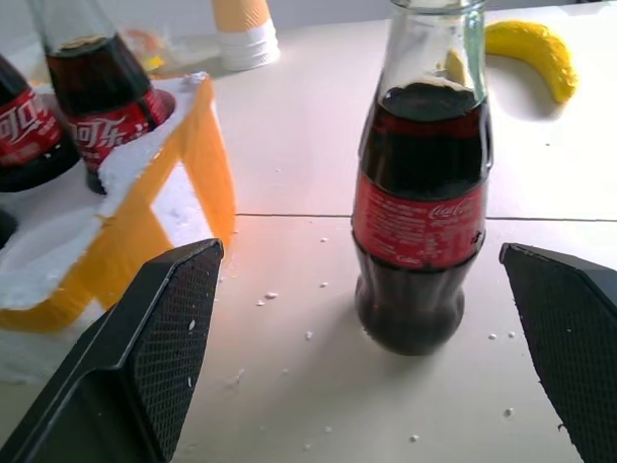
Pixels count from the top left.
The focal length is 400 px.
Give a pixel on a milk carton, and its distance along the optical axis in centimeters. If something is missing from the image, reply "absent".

absent

Work out how far the spot at pixel (272, 358) is from the camera's viewpoint. I need it in centimeters. Roughly is fine. Just the number.

22

Find the lone bottle. Give the pixel, then the depth in centimeters. If something is missing from the image, reply "absent".

(422, 189), 14 centimeters

Let me check the distance from the spot at pixel (176, 330) to the spot at pixel (519, 53). I need it in centimeters. Roughly is fine. Just the number.

47

